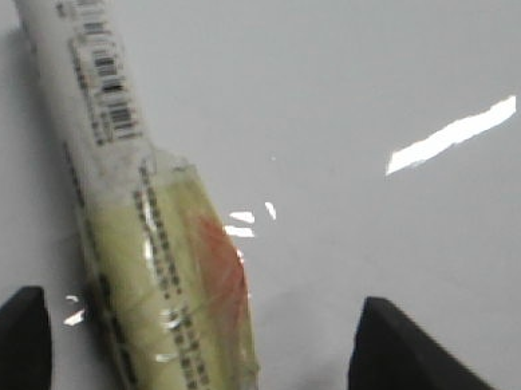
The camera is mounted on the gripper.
Seen from the camera, the yellowish marker pen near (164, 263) lies at a depth of 109 millimeters.
Centering the claw on the yellowish marker pen means moving it 6 millimeters to the left and 17 millimeters up.
